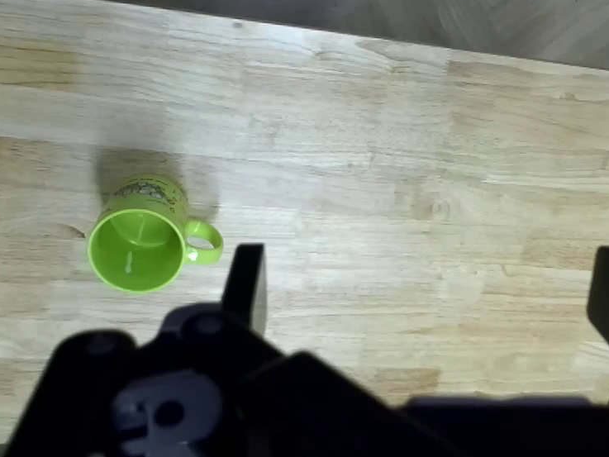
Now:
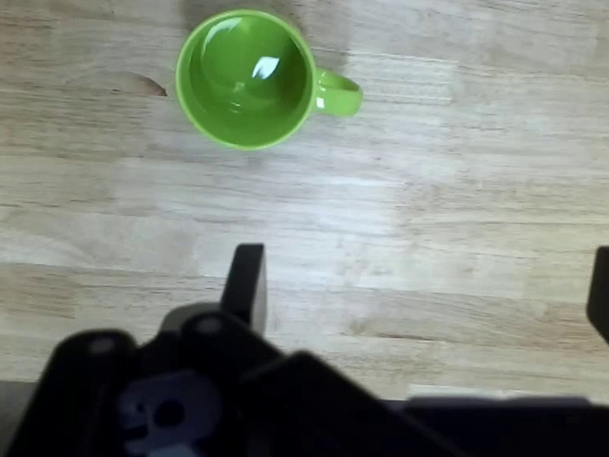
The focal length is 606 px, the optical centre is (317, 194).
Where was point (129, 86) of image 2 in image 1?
[57, 232]
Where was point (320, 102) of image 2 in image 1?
[190, 255]
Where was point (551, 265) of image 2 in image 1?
[377, 342]
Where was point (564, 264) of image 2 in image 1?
[386, 341]
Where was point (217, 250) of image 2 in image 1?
hidden
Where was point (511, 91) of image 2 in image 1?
[337, 227]
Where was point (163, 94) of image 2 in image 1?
[82, 236]
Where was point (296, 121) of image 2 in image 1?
[176, 268]
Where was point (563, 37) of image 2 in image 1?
[371, 192]
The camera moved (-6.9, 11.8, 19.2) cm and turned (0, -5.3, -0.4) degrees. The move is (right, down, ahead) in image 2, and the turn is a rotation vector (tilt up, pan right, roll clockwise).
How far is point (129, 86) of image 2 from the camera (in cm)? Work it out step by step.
Match in image 1: (57, 232)
Lens distortion: small
With the camera's turn undone = (57, 232) rotated by (0, 5.3, 0.4) degrees = (121, 229)
Parallax in y = 229 - 86 = 143 px
Pixels from centre = 229 - 194 = 35 px
Depth = (focal length · move down - pixels from centre · move ahead) / parallax = (606 · 11.8 - 35 · 19.2) / 143 = (7150.8 - 672) / 143 = 6478.8 / 143 = 45.3 cm
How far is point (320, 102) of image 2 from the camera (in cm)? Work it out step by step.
Match in image 1: (190, 255)
Lens distortion: small
With the camera's turn undone = (190, 255) rotated by (0, 5.3, 0.4) degrees = (247, 253)
Parallax in y = 253 - 102 = 151 px
Pixels from centre = 253 - 194 = 59 px
Depth = (focal length · move down - pixels from centre · move ahead) / parallax = (606 · 11.8 - 59 · 19.2) / 151 = (7150.8 - 1132.8) / 151 = 6018 / 151 = 39.9 cm
